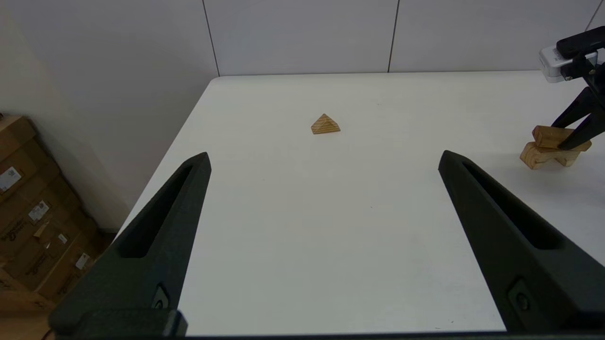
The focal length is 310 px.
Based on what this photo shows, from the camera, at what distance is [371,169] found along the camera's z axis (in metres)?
0.449

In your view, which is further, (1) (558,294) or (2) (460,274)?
(2) (460,274)

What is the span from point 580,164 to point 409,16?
41.6 centimetres

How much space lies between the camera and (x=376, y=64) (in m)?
0.707

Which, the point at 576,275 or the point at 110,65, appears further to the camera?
the point at 110,65

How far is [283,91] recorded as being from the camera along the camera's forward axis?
2.135 feet

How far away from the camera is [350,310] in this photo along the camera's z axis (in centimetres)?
29.0

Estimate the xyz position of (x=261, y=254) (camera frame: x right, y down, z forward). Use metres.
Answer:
(-0.052, 0.090, 0.342)

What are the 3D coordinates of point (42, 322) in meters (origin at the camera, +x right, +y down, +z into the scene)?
(-0.888, 0.500, 1.016)

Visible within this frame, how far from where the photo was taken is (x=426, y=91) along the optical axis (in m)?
0.633

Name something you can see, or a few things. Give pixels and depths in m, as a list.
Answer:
- chunky light-wood arched block [539,155]: 0.422 m

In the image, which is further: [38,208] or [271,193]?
[38,208]

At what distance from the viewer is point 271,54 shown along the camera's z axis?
696 millimetres

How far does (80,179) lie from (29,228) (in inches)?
8.06

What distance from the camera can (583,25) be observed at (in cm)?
64.1

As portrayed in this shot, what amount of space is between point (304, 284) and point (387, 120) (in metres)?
0.351

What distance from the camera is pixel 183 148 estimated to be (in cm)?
50.1

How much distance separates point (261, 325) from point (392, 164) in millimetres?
288
